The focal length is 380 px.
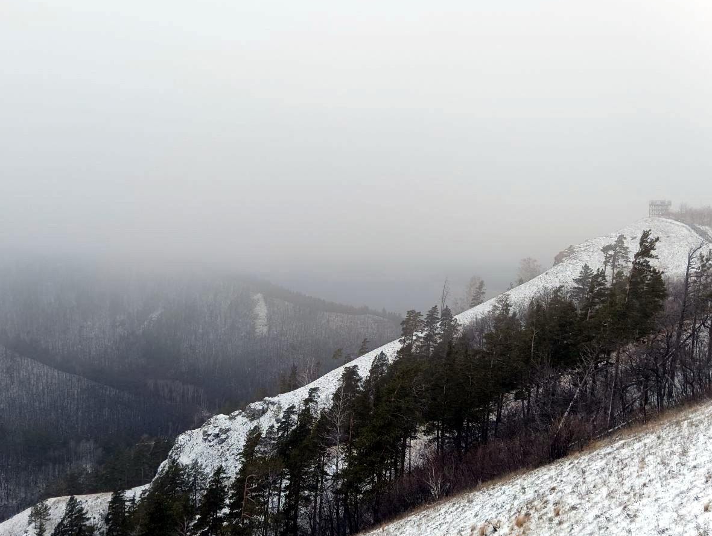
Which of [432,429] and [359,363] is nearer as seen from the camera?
[432,429]

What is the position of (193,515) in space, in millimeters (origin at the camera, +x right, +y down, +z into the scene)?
(-12154, 18683, 28543)

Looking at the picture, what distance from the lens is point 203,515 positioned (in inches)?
992

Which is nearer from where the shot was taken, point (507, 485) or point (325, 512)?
point (507, 485)

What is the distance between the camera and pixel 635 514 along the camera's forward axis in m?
9.29

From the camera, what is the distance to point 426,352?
53.1 metres

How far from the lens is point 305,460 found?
25755 mm

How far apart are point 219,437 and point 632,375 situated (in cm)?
5074

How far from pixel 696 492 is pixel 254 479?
23.0 meters

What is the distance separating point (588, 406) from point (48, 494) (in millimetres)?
79989

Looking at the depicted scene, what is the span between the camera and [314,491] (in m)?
25.8

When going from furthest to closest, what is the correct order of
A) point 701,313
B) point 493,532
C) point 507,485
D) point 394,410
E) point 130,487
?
point 130,487 → point 701,313 → point 394,410 → point 507,485 → point 493,532

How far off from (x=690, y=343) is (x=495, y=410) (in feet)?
53.8

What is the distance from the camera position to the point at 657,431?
1420 cm

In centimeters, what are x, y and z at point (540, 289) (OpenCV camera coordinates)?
(3825, 470, 7744)

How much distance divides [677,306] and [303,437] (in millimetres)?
43813

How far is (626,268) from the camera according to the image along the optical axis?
6885 centimetres

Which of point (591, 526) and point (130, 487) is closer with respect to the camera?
point (591, 526)

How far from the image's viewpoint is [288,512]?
86.7 feet

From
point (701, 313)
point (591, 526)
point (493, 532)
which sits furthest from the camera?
point (701, 313)

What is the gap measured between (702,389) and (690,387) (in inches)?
256

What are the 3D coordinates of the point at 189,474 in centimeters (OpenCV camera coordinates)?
(-1974, 2470, 4528)

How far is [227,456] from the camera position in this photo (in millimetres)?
50103
